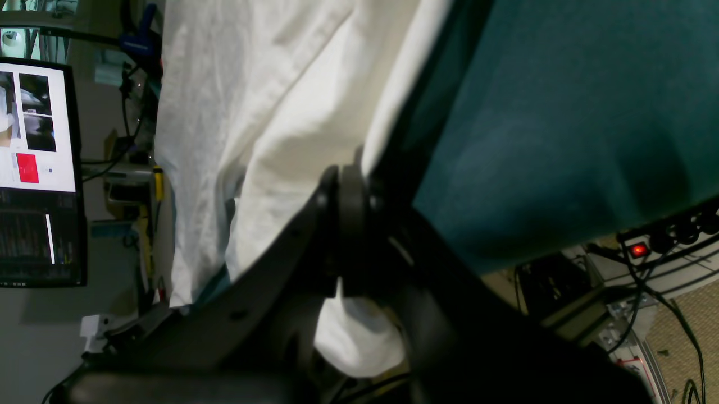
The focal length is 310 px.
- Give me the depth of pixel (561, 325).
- around 47 cm
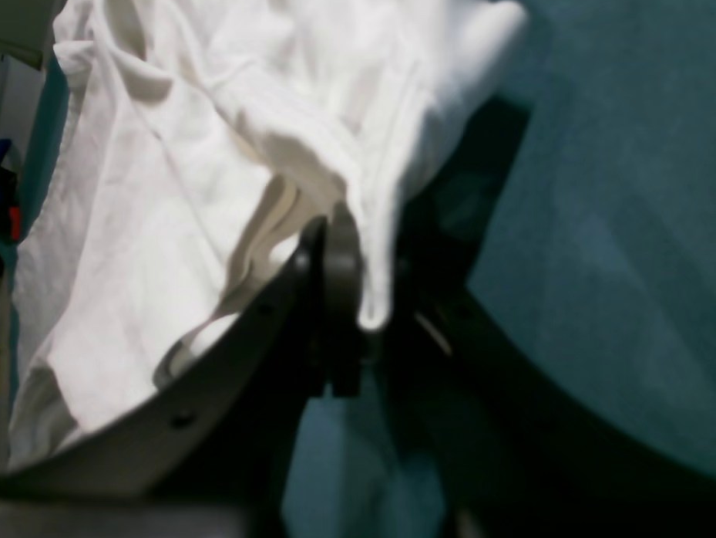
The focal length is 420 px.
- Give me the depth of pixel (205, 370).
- around 7 cm
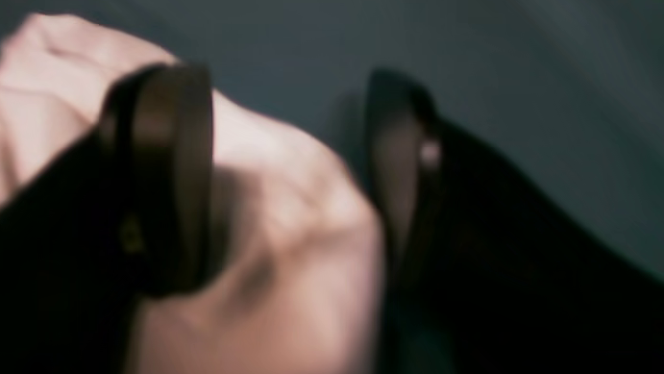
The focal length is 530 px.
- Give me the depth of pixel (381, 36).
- around 13 cm
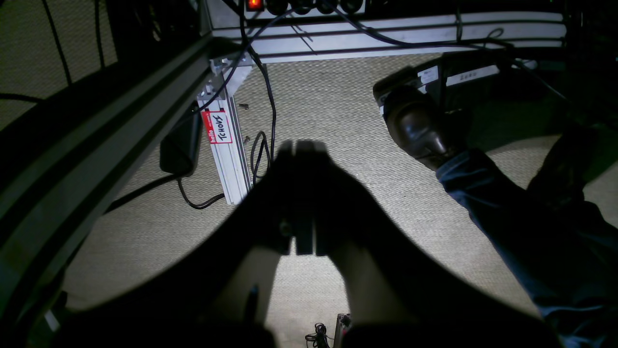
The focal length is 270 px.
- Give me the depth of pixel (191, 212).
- around 80 cm
